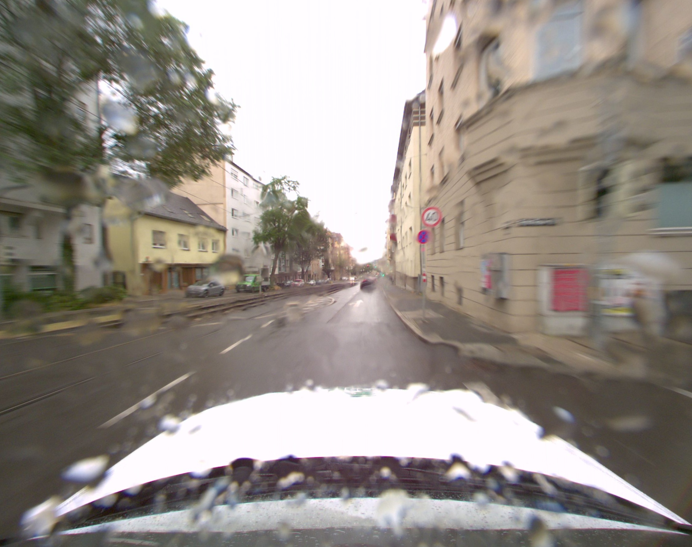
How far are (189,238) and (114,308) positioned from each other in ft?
51.5

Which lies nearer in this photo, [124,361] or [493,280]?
[124,361]

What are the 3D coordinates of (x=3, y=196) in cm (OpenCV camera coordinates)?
(-1741, -383, 1514)

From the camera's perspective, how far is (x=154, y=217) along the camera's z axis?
26646 millimetres

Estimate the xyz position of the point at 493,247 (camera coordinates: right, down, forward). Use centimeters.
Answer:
(389, -68, 778)

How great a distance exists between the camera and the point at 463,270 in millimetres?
10467

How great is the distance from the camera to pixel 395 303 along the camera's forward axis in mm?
15130

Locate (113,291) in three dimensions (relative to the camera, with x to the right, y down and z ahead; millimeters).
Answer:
(-14079, 1065, 17942)

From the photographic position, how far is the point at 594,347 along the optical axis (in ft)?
15.8

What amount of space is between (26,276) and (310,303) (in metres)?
16.2

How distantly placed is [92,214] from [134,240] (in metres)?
4.12

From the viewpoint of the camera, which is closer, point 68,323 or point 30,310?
point 68,323

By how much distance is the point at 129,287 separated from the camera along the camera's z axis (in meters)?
24.9

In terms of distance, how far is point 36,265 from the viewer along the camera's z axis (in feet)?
58.4

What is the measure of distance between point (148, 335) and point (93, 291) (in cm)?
1256

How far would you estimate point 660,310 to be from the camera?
6347 mm

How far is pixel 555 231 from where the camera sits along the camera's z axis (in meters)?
6.46

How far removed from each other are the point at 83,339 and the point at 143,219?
21.7m

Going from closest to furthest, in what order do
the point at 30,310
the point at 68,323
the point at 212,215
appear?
the point at 68,323, the point at 30,310, the point at 212,215

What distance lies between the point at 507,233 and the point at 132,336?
979 centimetres

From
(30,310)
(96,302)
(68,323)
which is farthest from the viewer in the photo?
(96,302)

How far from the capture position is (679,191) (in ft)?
21.2

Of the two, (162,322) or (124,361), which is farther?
(162,322)
